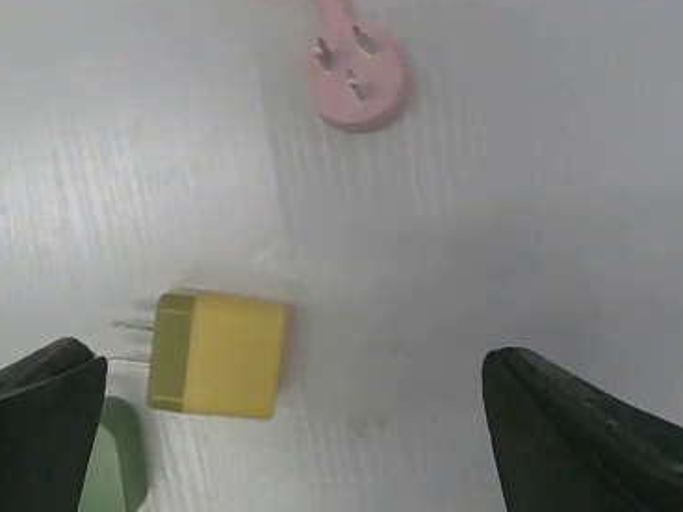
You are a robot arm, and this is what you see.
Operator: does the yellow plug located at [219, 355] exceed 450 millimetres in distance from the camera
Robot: nope
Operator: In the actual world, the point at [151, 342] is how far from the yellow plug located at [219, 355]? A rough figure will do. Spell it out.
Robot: thirty-nine millimetres
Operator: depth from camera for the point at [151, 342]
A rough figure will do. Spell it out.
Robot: two hundred seventy-two millimetres
